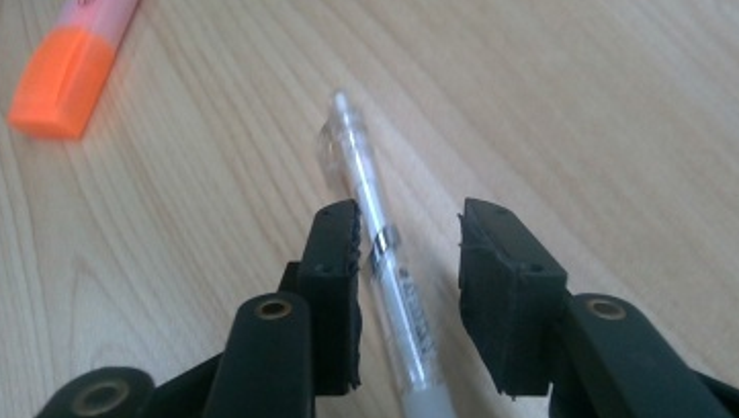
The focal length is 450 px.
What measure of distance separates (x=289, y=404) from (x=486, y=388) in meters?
0.081

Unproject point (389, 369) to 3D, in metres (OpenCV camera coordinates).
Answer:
(0.005, 0.043, 0.118)

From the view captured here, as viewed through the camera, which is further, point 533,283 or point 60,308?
point 60,308

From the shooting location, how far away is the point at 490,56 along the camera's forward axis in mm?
156

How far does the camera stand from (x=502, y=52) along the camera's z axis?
156 millimetres

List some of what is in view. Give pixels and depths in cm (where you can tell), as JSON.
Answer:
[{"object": "highlighter", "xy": [70, 58], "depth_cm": 15.9}, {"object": "clear pen", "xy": [357, 160]}]

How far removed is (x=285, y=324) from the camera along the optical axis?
59 mm

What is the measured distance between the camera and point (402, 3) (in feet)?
0.560

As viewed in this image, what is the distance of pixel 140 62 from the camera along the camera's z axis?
0.568 ft

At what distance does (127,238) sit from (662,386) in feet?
0.474

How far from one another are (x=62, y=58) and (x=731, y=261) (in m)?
0.223

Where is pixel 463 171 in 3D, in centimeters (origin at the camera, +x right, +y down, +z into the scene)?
(2.9, -1.2, 13.9)

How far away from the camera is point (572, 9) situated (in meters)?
0.160

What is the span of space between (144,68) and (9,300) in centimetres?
9.3

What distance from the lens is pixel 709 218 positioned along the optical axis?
0.410 feet

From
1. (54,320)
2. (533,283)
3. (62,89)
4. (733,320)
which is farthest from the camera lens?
(62,89)

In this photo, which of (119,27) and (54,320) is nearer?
(54,320)

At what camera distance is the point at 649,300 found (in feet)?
0.387
